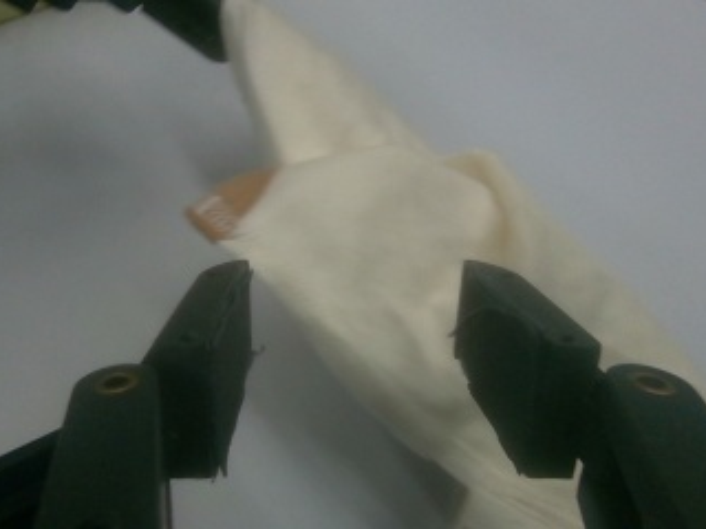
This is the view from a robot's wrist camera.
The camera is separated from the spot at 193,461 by 6.7 cm.
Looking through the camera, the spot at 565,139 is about 24.2 cm away.
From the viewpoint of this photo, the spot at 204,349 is 6.8 cm away.
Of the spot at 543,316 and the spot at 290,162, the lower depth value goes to the spot at 543,316.
